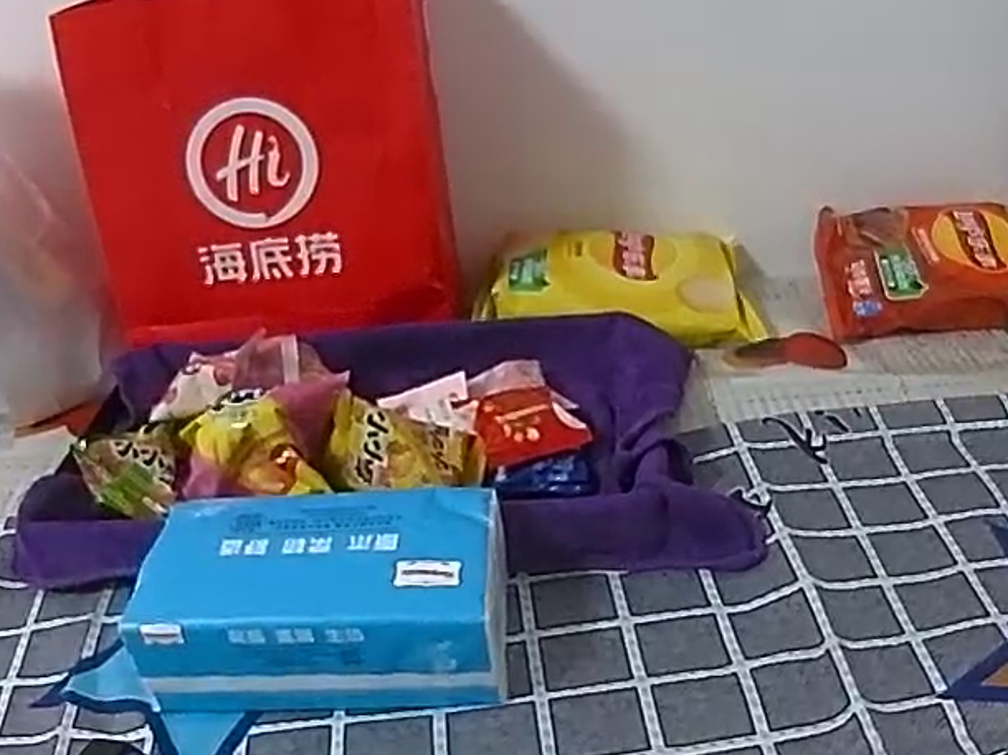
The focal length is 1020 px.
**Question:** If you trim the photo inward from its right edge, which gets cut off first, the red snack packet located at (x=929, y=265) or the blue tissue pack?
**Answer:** The red snack packet.

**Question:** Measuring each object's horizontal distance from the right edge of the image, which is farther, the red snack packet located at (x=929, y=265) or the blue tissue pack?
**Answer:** The blue tissue pack.

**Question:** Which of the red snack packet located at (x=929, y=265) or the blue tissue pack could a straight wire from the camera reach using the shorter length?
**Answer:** The blue tissue pack.

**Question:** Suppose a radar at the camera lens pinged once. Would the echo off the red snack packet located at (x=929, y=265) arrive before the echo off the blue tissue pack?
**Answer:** No.

